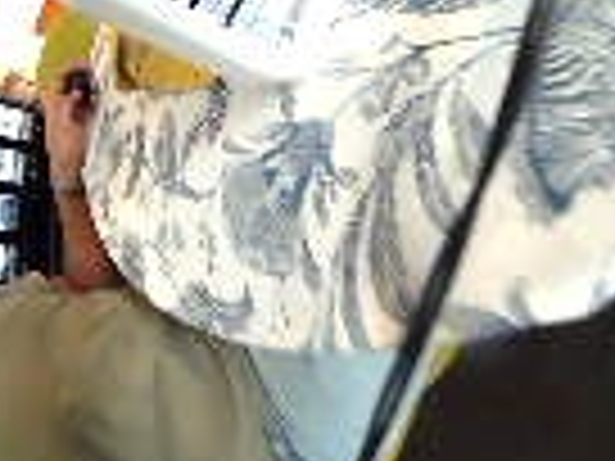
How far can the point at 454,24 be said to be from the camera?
0.12 metres

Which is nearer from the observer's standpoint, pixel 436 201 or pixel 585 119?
pixel 585 119

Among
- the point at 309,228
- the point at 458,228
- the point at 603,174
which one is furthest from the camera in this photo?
the point at 309,228

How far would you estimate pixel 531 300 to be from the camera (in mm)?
99

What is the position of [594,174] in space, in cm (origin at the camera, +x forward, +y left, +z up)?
(8.5, -9.1, 1.6)

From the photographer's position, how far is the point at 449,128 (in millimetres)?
120

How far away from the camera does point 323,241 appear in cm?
15.9

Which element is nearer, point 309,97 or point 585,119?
point 585,119

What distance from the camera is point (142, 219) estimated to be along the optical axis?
0.28m

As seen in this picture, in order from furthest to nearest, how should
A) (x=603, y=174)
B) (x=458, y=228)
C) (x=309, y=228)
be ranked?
(x=309, y=228) → (x=458, y=228) → (x=603, y=174)

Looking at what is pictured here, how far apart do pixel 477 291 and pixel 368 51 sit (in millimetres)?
116

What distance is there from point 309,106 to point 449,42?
3.00 inches

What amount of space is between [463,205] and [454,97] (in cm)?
4.3

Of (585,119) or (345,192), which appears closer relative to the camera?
(585,119)

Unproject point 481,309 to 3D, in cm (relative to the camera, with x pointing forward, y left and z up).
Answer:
(11.1, -6.1, -3.0)

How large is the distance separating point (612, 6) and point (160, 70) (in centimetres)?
29.4

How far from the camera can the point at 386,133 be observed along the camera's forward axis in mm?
138

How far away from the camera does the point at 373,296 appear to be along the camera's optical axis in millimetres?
140

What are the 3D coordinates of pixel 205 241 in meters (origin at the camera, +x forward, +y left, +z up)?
(0.220, 0.066, -0.008)

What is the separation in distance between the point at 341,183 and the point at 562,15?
0.378 feet

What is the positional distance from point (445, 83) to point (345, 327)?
11.2 centimetres

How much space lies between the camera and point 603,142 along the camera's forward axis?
8.2 cm

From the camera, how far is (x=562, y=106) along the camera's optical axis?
0.299ft
